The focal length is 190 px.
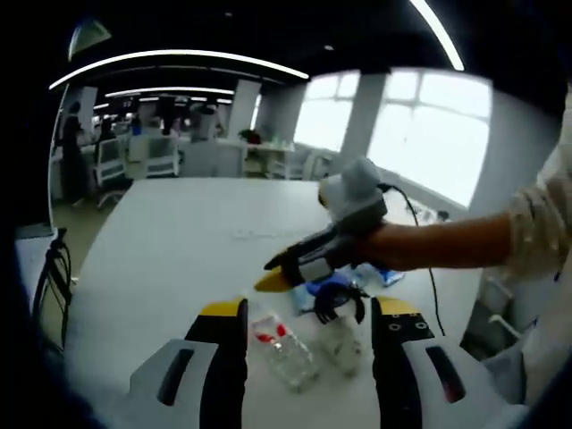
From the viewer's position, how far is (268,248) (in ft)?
1.65

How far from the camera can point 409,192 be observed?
229.4 centimetres

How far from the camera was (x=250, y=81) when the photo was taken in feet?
13.95

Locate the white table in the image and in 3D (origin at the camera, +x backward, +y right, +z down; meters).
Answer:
(179, 241), at (-0.416, -0.327, 0.056)

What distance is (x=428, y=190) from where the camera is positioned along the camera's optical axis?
205.9cm

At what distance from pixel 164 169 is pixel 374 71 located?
3.55 meters

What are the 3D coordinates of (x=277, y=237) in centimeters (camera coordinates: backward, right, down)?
(-56.0, -8.0, 5.1)

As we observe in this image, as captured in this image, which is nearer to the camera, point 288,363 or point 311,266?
point 311,266

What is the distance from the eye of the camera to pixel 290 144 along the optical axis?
11.662 feet

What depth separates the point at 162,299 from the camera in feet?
0.83

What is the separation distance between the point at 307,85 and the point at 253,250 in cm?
477.6

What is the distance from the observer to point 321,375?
217 millimetres

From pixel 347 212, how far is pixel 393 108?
9.831 ft

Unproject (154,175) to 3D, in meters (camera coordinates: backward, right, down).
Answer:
(-1.684, -1.781, -0.529)

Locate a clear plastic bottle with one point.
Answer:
[284,350]

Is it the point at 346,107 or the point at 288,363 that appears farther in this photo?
the point at 346,107

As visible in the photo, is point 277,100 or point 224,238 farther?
point 277,100

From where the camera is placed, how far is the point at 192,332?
6.4 centimetres

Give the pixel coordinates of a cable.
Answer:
[410, 204]

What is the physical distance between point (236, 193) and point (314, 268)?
2.293 ft
